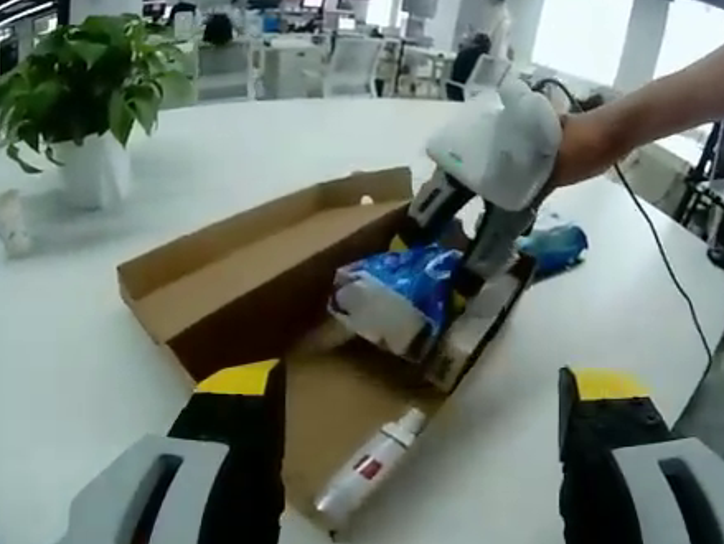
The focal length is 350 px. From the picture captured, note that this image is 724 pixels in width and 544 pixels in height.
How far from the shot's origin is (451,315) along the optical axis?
0.267m

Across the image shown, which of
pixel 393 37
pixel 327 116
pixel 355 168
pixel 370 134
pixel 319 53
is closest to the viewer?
pixel 355 168

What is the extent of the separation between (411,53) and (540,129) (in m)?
4.189

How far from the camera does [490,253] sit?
25.1 cm

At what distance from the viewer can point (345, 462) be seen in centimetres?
23.6

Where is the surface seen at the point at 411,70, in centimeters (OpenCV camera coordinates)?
(53.7, -239.8, 365.1)

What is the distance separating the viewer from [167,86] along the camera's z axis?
0.460m

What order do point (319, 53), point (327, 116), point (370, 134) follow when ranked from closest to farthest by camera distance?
point (370, 134) → point (327, 116) → point (319, 53)

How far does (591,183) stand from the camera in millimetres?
711

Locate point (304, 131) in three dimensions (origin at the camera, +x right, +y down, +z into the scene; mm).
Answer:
(-144, -326, 772)

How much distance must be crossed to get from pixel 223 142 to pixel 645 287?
0.848 m

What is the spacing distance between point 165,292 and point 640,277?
64.1 centimetres

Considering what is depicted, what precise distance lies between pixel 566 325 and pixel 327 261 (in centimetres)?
27.9

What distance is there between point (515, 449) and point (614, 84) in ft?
18.338

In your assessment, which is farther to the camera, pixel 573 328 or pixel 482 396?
pixel 573 328

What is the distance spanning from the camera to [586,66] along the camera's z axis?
382.5cm

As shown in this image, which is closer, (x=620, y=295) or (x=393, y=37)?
(x=620, y=295)

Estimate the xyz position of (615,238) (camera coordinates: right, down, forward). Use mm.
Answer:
(461, -48, 517)

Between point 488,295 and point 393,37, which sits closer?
point 488,295

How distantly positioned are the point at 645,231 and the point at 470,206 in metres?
0.404

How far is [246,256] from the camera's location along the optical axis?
35.8 centimetres

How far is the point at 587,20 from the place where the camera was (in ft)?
11.485

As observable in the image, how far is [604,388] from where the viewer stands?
0.083m
